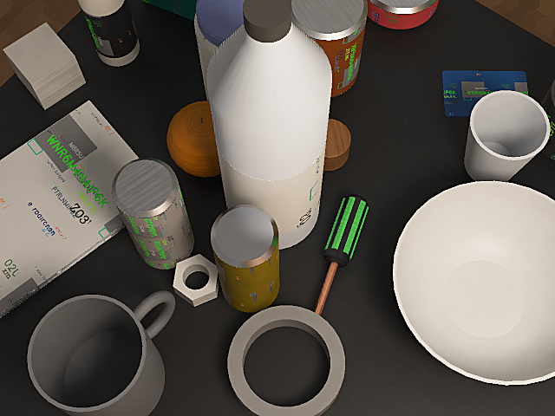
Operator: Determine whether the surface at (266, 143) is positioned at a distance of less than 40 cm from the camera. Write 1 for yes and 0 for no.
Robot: 0
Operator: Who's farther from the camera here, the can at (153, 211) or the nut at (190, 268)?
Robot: nut
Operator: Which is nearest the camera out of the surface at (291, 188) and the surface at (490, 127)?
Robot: surface at (291, 188)
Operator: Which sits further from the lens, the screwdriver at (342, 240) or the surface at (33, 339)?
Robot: screwdriver at (342, 240)
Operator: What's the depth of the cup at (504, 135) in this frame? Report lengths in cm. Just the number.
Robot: 79.0
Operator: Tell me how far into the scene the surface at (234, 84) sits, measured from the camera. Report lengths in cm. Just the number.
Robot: 53.8
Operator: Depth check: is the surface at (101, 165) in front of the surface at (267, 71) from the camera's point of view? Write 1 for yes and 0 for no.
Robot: 0
